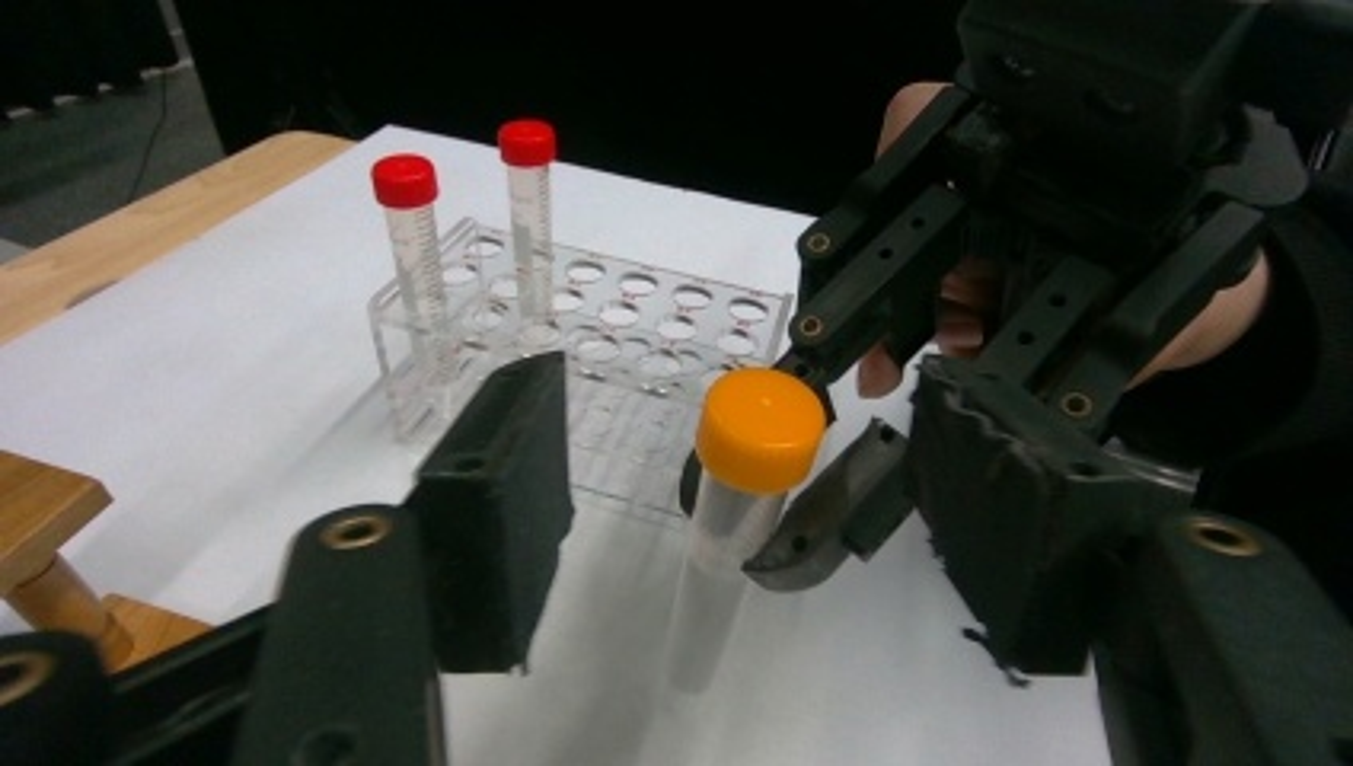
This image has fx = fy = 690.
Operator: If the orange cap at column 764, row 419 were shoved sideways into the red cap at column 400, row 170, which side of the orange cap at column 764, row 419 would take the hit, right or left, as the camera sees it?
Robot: left
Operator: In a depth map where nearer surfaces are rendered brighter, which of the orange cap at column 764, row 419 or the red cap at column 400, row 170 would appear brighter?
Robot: the orange cap
